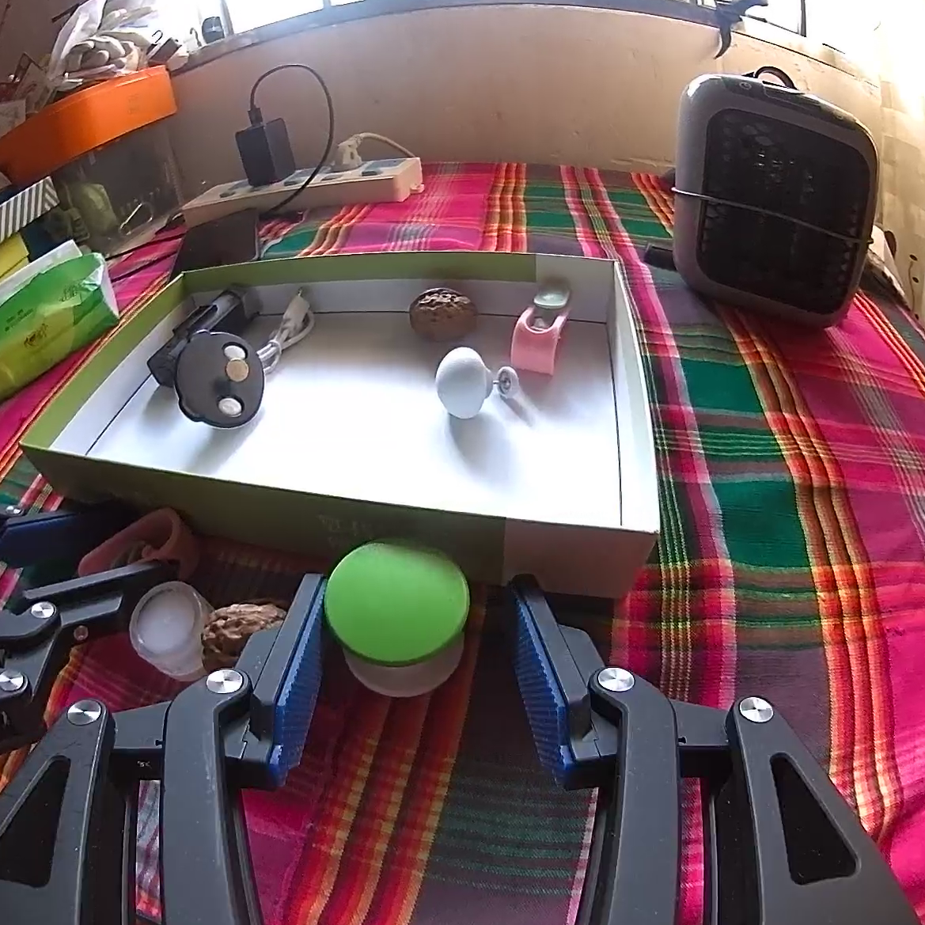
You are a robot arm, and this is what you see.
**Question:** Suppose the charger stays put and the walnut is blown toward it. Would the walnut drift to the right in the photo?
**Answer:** no

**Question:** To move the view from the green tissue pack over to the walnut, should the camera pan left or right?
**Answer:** right

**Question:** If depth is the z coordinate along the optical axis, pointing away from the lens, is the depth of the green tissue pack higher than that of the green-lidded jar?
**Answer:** yes

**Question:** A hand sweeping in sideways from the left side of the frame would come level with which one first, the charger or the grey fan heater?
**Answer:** the charger

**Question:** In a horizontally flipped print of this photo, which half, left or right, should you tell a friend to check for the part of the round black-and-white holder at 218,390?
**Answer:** right

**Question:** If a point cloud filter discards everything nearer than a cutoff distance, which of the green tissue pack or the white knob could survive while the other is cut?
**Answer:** the green tissue pack

